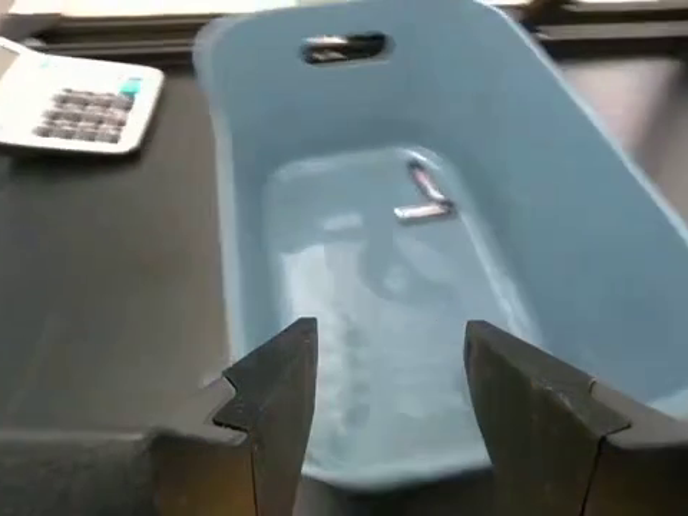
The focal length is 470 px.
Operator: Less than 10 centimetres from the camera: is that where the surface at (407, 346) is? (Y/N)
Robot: N.
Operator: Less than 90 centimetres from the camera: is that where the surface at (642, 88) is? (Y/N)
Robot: Y.
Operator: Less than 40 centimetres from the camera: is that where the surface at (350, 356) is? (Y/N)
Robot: Y.
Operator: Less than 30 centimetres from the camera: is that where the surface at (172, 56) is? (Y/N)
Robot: N.
